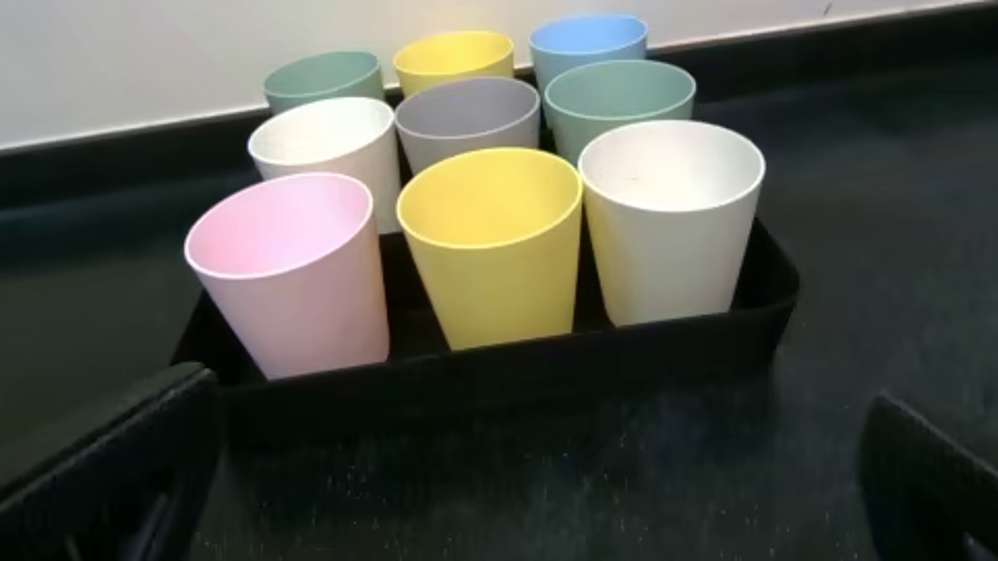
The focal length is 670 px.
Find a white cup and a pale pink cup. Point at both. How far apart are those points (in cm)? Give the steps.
White cup: at (671, 220), depth ≈ 24.0 cm
Pale pink cup: at (288, 270), depth ≈ 23.8 cm
Difference in the image plane ≈ 13.8 cm
Depth difference = 24.0 - 23.8 = 0.2 cm
Straight-line distance = √(difference in the image plane² + depth difference²) = √(13.8² + 0.2²) = 13.8 cm
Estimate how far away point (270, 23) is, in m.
0.445
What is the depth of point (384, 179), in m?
0.326
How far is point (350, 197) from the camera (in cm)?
28.7
